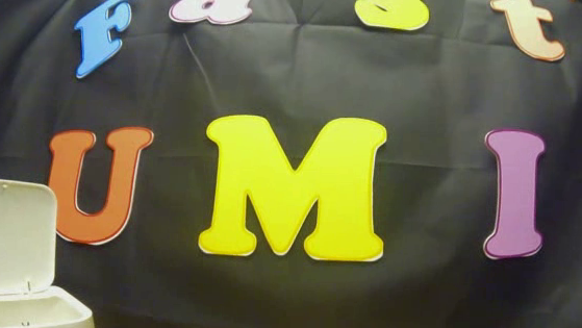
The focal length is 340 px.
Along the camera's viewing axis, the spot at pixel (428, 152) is 645 mm out.
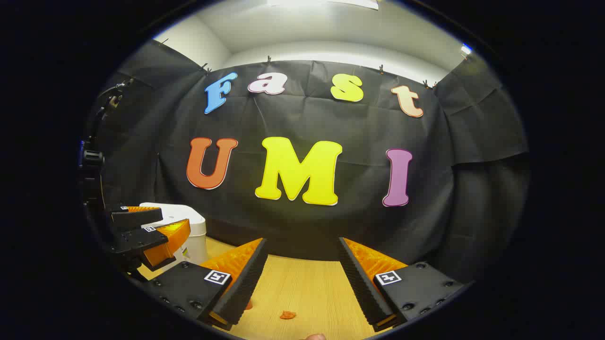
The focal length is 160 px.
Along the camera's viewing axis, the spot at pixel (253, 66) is 814 mm out.
